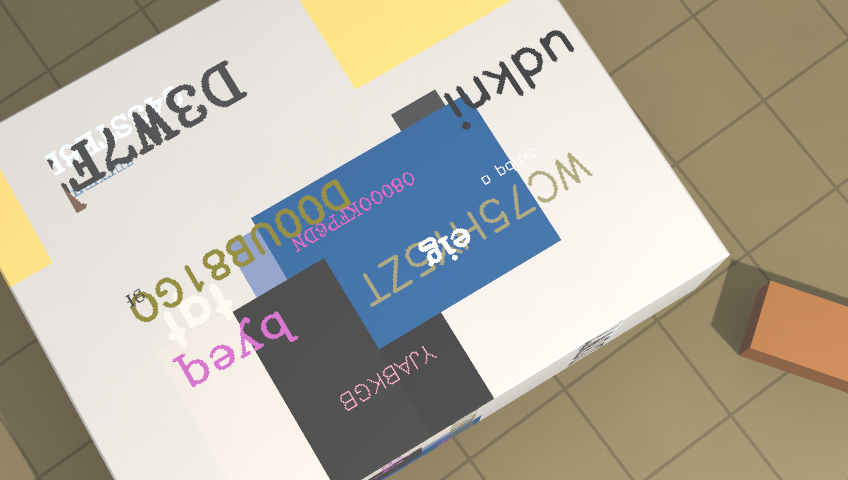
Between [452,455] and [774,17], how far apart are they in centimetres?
20.7

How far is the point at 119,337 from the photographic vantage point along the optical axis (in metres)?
0.43

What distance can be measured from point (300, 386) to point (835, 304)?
191mm

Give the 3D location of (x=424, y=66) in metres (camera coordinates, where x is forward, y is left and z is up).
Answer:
(0.447, 0.000, 0.058)

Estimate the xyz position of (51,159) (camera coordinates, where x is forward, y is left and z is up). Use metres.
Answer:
(0.440, 0.122, 0.026)

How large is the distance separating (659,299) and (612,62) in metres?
0.11

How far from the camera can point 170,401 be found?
1.385 ft

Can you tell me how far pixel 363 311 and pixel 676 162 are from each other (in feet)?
0.47

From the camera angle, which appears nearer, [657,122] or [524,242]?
[524,242]

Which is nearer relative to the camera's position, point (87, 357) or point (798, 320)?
point (87, 357)

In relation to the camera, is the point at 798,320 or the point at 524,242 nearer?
the point at 524,242

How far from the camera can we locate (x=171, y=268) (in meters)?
0.43

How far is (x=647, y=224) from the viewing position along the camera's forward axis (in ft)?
1.43

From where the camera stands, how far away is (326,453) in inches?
16.47

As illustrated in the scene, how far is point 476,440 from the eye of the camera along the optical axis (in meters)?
0.48

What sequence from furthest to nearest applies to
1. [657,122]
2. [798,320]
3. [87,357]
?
[657,122], [798,320], [87,357]

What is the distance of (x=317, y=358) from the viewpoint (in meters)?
0.42

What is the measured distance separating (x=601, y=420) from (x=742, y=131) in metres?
0.12

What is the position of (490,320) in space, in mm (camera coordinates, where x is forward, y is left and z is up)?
(428, -21, -26)

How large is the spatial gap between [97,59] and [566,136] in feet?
0.62

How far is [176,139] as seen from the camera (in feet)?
1.45

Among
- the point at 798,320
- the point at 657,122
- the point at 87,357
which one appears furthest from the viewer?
the point at 657,122

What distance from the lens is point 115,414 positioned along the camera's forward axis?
42.1cm
